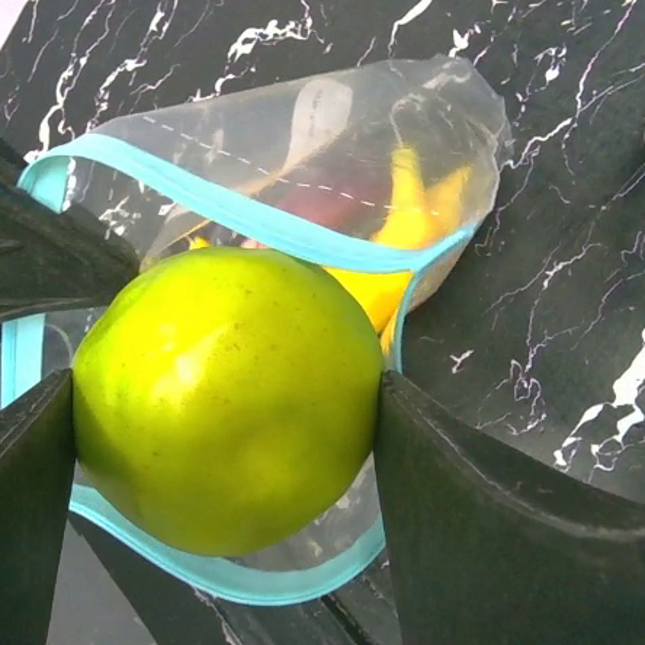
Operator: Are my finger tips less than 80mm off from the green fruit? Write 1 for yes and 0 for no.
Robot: 1
